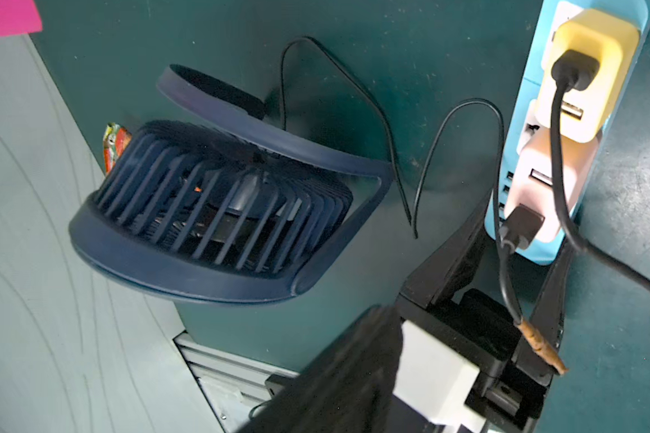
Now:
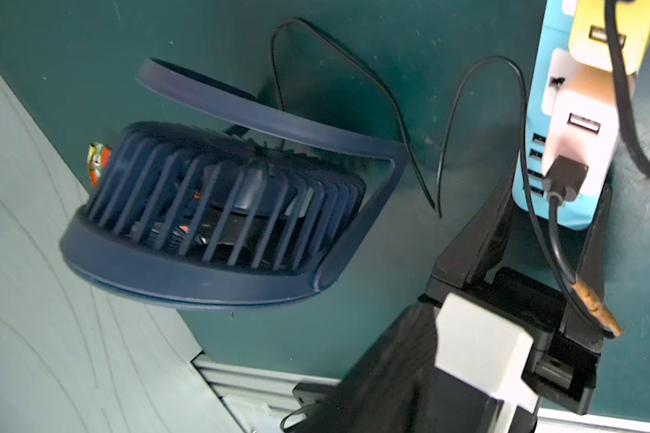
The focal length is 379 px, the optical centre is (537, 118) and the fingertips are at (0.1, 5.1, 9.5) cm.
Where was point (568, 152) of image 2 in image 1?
[528, 202]
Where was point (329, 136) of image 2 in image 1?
[322, 155]
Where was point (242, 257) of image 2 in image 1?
[230, 255]
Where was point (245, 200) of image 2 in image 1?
[239, 203]
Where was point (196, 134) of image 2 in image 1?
[203, 135]
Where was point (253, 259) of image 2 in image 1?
[239, 259]
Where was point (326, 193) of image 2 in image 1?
[313, 204]
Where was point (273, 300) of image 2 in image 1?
[252, 300]
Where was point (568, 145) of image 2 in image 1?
[528, 196]
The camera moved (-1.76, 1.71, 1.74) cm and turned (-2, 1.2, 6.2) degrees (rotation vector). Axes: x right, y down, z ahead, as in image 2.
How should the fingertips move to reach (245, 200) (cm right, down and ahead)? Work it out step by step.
Match in image 1: (239, 203)
Lens distortion: small
Without the rotation = (239, 203) rotated by (2, -1.2, -6.2) degrees = (239, 223)
Parallax in y = 223 - 200 = 23 px
Pixels from centre = 223 - 118 = 105 px
Depth = (focal length * move down - pixels from centre * move ahead) / parallax = (379 * 1.71 - 105 * 1.74) / 23 = (648.09 - 182.7) / 23 = 465.39 / 23 = 20.2 cm
Right of the camera ~ -15.7 cm
Down from the camera ~ 4.1 cm
From the fingertips = (right, down, depth) - fingertips = (-15.7, 4.1, 20.2) - (0.1, 5.1, 9.5) = (-15.8, -1.0, 10.7) cm
Would the fingertips close on that exact spot? no
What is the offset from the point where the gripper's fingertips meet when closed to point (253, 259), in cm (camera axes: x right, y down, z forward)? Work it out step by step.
Match in image 1: (239, 259)
Lens distortion: small
Without the rotation = (239, 259) rotated by (2, -1.2, -6.2) degrees = (247, 278)
Parallax in y = 278 - 259 = 19 px
Pixels from centre = 278 - 118 = 160 px
Depth = (focal length * move down - pixels from centre * move ahead) / parallax = (379 * 1.71 - 160 * 1.74) / 19 = (648.09 - 278.4) / 19 = 369.69 / 19 = 19.5 cm
Right of the camera ~ -14.7 cm
Down from the camera ~ 6.8 cm
From the fingertips = (right, down, depth) - fingertips = (-14.7, 6.8, 19.5) - (0.1, 5.1, 9.5) = (-14.8, 1.7, 10.0) cm
Would the fingertips close on that exact spot? no
